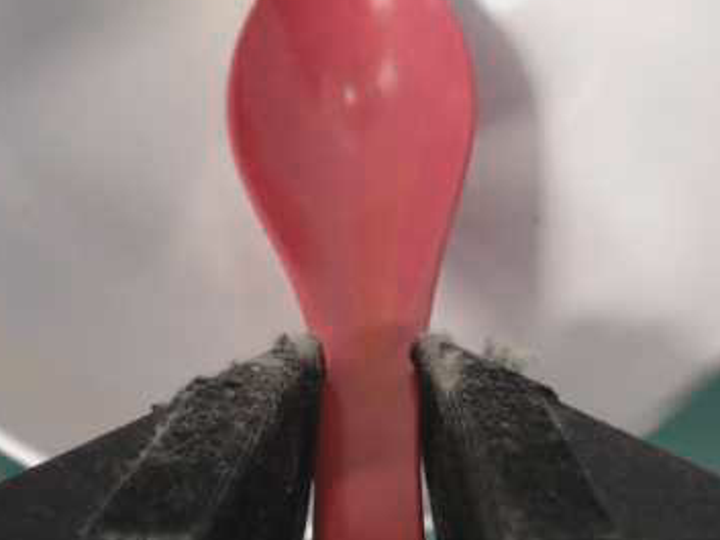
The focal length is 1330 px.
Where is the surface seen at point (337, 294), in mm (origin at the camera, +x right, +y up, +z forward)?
(-3, -3, 158)

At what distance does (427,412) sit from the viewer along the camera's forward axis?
13.5cm

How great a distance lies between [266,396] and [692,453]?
0.14 metres

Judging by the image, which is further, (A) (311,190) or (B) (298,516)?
(A) (311,190)

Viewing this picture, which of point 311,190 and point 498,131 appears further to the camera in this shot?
point 498,131

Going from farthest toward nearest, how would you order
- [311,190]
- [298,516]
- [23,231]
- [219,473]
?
1. [23,231]
2. [311,190]
3. [298,516]
4. [219,473]

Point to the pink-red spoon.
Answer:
(353, 129)

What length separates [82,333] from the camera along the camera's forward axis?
0.677 ft

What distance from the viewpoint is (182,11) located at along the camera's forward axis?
0.23 m

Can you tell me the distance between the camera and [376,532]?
0.430 ft

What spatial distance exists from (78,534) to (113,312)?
12.3cm

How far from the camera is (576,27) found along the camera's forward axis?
0.701ft

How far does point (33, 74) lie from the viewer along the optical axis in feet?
0.72

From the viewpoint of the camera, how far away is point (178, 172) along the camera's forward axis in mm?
227

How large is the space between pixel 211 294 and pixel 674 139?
0.254ft

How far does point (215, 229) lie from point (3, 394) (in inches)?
1.85

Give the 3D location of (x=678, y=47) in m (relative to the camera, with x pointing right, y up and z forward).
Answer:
(0.048, 0.034, 0.200)

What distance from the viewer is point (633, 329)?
0.622 feet
